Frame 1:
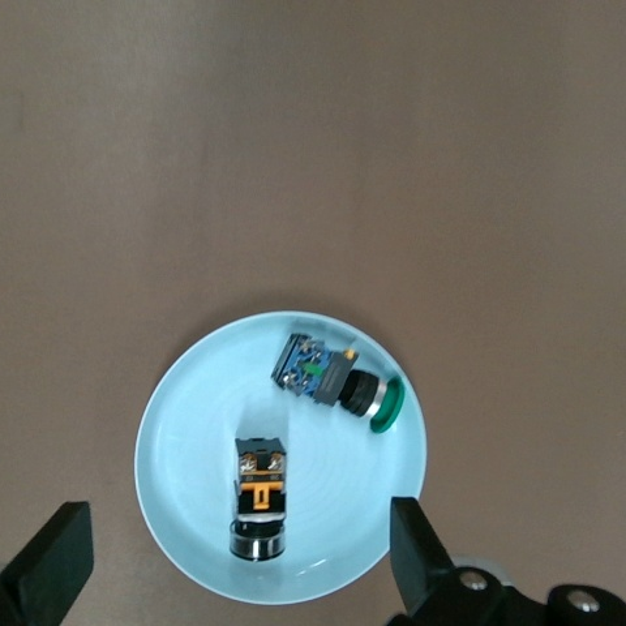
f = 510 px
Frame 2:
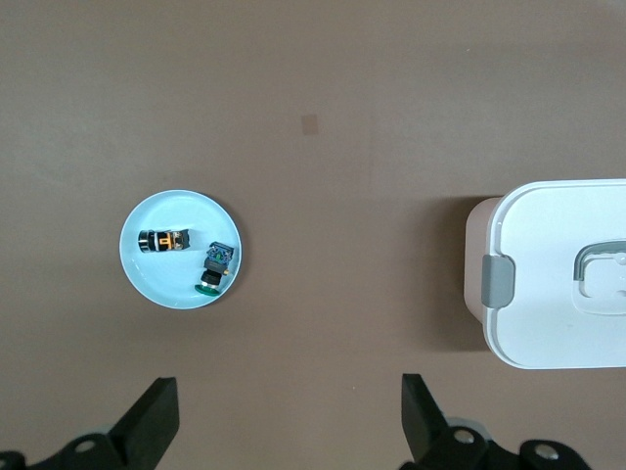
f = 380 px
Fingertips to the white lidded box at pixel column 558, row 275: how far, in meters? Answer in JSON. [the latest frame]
{"result_m": 0.414}
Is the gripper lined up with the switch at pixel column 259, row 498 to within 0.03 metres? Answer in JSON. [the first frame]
{"result": false}
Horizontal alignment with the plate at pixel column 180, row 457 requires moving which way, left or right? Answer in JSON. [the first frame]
{"result": "left"}
